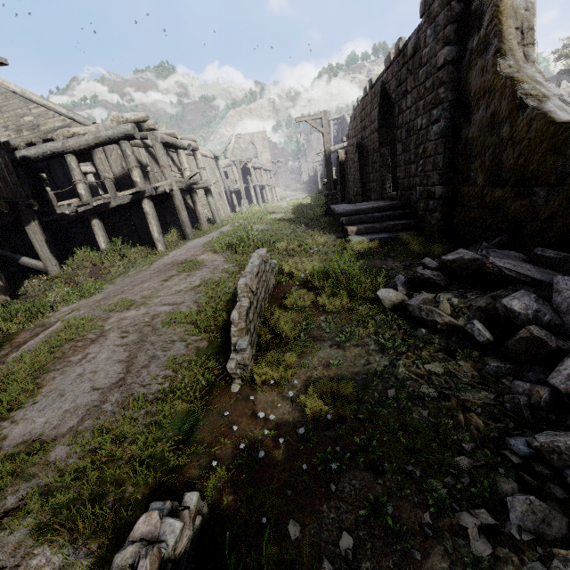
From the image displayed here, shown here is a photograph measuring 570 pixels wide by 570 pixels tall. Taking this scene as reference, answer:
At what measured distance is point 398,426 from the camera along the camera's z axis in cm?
282

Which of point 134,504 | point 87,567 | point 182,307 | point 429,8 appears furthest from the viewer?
point 429,8

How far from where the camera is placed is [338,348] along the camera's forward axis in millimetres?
4062

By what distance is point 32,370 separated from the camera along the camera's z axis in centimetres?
427

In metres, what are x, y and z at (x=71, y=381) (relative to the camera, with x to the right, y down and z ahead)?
(-2.92, 1.32, 3.91)

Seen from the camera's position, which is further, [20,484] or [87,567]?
[20,484]

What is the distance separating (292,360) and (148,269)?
6763 millimetres

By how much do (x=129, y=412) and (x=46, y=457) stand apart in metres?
0.77

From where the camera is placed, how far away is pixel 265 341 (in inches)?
169

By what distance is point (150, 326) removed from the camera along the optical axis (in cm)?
509

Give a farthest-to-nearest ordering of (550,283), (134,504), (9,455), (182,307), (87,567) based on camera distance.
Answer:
(182,307), (550,283), (9,455), (134,504), (87,567)

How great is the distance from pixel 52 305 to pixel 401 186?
11626 mm

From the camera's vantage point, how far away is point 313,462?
2441mm

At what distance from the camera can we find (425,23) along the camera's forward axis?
6887 millimetres

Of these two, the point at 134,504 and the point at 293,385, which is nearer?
the point at 134,504

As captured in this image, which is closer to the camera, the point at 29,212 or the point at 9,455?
the point at 9,455

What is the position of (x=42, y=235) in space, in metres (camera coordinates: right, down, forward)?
(-8.60, -1.75, 10.09)

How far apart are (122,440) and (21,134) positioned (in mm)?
17055

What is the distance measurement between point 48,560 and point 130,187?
47.0 feet

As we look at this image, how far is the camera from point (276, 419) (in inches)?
123

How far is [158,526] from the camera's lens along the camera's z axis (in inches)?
69.1

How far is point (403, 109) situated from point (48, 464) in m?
11.8

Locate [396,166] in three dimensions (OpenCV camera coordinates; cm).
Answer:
(417, -443, 1062)
